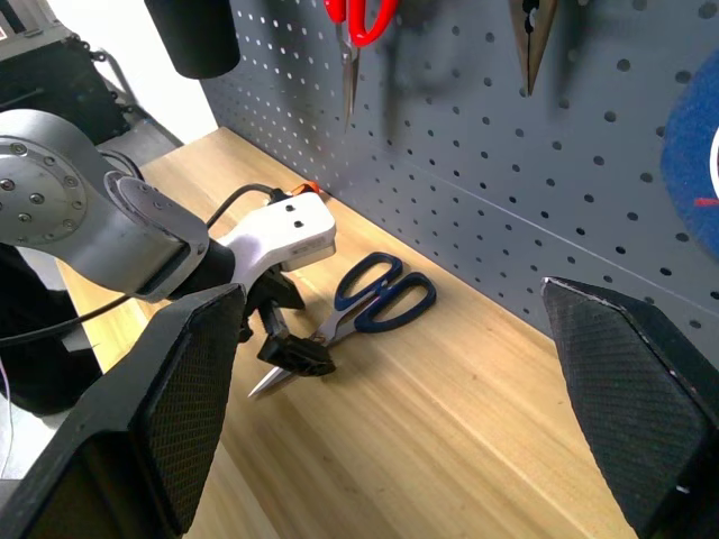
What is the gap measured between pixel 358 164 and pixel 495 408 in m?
0.25

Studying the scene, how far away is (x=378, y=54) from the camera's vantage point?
0.31 meters

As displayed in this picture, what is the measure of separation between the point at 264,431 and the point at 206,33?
33.2 centimetres

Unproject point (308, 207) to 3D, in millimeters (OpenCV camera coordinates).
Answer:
(-33, -44, 325)

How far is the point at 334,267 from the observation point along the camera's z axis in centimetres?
43.4

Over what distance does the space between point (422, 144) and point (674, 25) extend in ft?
0.58

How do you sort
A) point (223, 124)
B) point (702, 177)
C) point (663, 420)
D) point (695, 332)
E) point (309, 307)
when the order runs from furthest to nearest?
point (223, 124)
point (309, 307)
point (695, 332)
point (702, 177)
point (663, 420)

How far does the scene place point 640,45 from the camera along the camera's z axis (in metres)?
0.18

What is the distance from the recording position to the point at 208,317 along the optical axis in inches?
3.21

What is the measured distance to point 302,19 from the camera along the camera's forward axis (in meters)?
0.36

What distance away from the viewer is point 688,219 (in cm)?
19.8

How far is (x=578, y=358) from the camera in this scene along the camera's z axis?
8.9 centimetres

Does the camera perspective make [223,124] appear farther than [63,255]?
Yes

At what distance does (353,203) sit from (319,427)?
25.1cm

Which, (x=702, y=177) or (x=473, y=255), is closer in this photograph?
(x=702, y=177)

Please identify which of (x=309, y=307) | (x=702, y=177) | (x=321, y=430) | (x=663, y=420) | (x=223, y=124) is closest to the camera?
(x=663, y=420)

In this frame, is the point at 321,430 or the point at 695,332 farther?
the point at 321,430

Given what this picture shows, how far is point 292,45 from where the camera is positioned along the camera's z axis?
40.1cm

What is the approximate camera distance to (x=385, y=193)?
1.369 feet

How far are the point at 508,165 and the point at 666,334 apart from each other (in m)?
0.22

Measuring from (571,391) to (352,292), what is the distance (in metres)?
0.32

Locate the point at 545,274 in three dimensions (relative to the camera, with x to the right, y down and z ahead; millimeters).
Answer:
(132, 4, 306)

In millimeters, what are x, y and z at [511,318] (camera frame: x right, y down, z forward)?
(127, 40, 356)
